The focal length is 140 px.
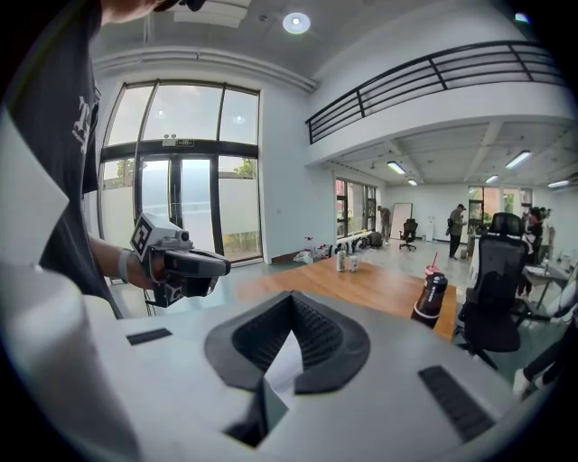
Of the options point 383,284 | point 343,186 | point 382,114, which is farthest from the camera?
point 343,186

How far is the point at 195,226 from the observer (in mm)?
2478

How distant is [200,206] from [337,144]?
3.07 meters

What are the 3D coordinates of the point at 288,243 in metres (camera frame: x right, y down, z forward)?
(-0.068, 0.409, 3.330)

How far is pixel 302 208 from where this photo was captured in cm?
347.3

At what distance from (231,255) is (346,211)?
4118 millimetres

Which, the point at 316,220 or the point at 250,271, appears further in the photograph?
the point at 316,220

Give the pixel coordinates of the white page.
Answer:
(279, 366)

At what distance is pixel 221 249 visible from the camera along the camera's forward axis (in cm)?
277.0

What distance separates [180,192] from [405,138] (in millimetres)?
4589

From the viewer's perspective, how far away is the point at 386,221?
4.82 m

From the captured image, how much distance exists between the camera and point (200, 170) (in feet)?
7.95

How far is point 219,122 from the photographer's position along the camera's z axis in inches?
95.68

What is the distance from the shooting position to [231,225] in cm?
289.6

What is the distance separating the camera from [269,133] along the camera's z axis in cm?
282.1

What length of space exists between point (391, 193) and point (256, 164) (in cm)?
652.8

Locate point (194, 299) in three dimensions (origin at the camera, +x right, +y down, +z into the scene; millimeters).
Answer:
(-1527, 1149, 1743)

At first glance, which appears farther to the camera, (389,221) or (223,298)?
(389,221)
